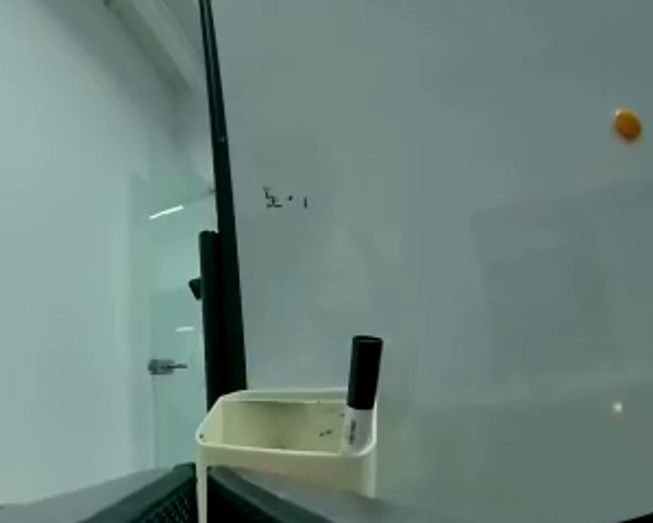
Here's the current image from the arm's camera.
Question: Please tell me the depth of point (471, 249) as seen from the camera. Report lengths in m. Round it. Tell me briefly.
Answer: Roughly 0.32 m from the viewpoint.

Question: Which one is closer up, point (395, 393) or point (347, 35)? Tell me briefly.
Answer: Point (395, 393) is closer.

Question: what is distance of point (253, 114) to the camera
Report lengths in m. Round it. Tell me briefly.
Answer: Point (253, 114) sits about 0.41 m away.

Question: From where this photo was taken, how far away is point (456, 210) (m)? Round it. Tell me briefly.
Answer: The depth is 0.33 m.

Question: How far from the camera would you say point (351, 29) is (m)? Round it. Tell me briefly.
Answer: I'd say 0.43 m.

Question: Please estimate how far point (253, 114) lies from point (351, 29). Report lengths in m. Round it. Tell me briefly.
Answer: They're about 0.18 m apart.

